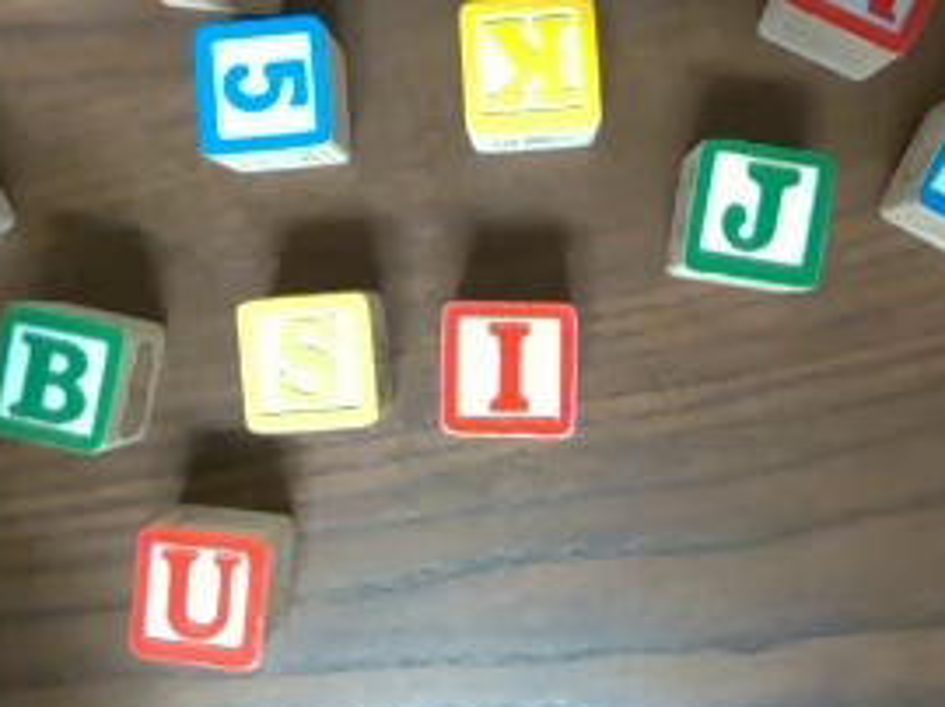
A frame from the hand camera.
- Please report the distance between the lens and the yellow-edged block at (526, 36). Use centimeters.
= 25.3
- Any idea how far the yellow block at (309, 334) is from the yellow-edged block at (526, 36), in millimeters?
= 82
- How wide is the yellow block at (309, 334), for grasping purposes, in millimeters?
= 31
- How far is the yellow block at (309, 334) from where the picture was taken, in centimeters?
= 25.7
